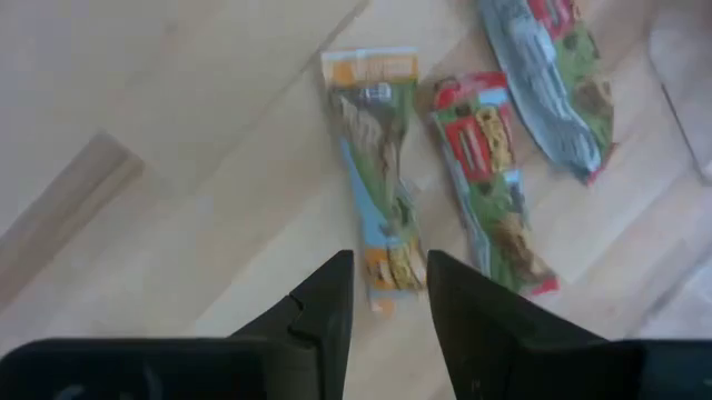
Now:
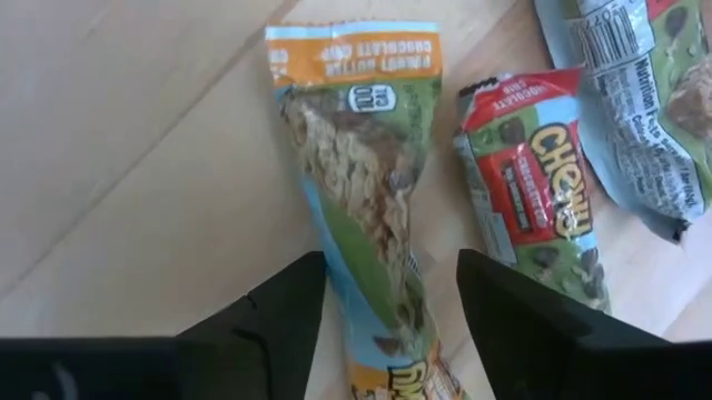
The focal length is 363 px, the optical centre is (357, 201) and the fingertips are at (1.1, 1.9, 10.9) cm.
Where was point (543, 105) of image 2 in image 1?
[483, 93]
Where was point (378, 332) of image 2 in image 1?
[380, 221]
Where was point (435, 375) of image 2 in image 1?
[415, 255]
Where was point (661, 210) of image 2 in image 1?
[575, 162]
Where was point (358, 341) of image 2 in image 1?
[369, 232]
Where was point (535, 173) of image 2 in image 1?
[478, 135]
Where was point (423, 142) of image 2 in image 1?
[406, 116]
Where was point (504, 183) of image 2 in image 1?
[459, 141]
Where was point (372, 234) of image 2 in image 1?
[377, 165]
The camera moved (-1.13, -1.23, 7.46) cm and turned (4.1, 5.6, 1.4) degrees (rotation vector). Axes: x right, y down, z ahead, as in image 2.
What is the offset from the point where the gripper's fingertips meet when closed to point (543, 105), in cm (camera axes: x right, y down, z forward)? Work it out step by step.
Same point in image 1: (483, 93)
Lens distortion: small
Without the rotation = (483, 93) rotated by (-4.1, -5.6, -1.4) degrees = (440, 121)
Shift in x = 440 − 543 = -103 px
Pixels from centre = 440 − 357 = 83 px
Depth = (focal length × move right − pixels from centre × move ahead) / shift = (363 × (-1.13) − 83 × 7.46) / (-103) = (-410.19 − 619.18) / (-103) = -1029.37 / (-103) = 10.0 cm
Right of the camera = (x − centre x) × depth / focal length = (543 − 357) × 10.0 / 363 = 5.1 cm
Down from the camera = (y − centre y) × depth / focal length = (105 − 201) × 10.0 / 363 = -2.6 cm
From the fingertips = (right, down, depth) − fingertips = (5.1, -2.6, 10.0) − (1.1, 1.9, 10.9) = (4.0, -4.5, -0.9) cm
Would closing now pinch that exact spot? no
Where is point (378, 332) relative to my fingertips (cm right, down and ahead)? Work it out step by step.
Same point in image 1: (380, 221)
Lens distortion: small
Without the rotation = (380, 221) rotated by (-4.1, -5.6, -1.4) degrees = (345, 247)
Shift in y = 247 − 332 = -85 px
Pixels from centre = 247 − 201 = 46 px
Depth = (focal length × move down − pixels from centre × move ahead) / shift = (363 × (-1.23) − 46 × 7.46) / (-85) = (-446.49 − 343.16) / (-85) = -789.65 / (-85) = 9.3 cm
Right of the camera = (x − centre x) × depth / focal length = (378 − 357) × 9.3 / 363 = 0.5 cm
Down from the camera = (y − centre y) × depth / focal length = (332 − 201) × 9.3 / 363 = 3.4 cm
From the fingertips = (right, down, depth) − fingertips = (0.5, 3.4, 9.3) − (1.1, 1.9, 10.9) = (-0.6, 1.5, -1.6) cm
Would closing now pinch that exact spot? yes
